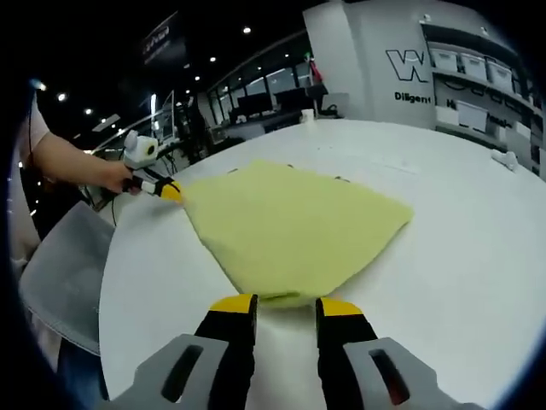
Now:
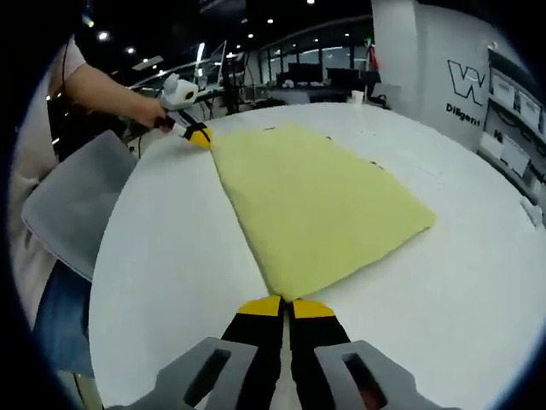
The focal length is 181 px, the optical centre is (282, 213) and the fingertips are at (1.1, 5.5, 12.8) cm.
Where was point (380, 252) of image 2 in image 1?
[364, 260]
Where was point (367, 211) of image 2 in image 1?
[339, 228]
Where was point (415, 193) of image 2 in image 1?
[386, 193]
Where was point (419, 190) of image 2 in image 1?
[388, 189]
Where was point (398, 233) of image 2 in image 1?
[377, 239]
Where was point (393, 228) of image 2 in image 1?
[370, 236]
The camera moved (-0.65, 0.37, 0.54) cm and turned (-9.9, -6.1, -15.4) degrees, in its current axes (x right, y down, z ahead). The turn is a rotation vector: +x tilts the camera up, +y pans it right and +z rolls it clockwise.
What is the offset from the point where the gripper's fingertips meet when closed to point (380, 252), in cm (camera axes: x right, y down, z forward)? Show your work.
In image 1: (364, 260)
Lens distortion: too large to triangulate
Depth ≈ 13.6 cm
Right of the camera ≈ 8.4 cm
Down from the camera ≈ 3.3 cm
From the fingertips = (right, down, depth) − fingertips = (8.4, 3.3, 13.6) − (1.1, 5.5, 12.8) = (7.3, -2.2, 0.8) cm
Between the fingers? no
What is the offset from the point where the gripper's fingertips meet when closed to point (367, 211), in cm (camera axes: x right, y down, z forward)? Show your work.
In image 1: (339, 228)
Lens distortion: small
Without the rotation = (339, 228) rotated by (9.9, 6.1, 15.4) degrees = (358, 215)
Parallax in x = 358 − 367 = -9 px, too small to triangulate
Depth ≈ 17.4 cm
Right of the camera ≈ 8.8 cm
Down from the camera ≈ -0.3 cm
From the fingertips = (right, down, depth) − fingertips = (8.8, -0.3, 17.4) − (1.1, 5.5, 12.8) = (7.7, -5.8, 4.6) cm
Between the fingers? no
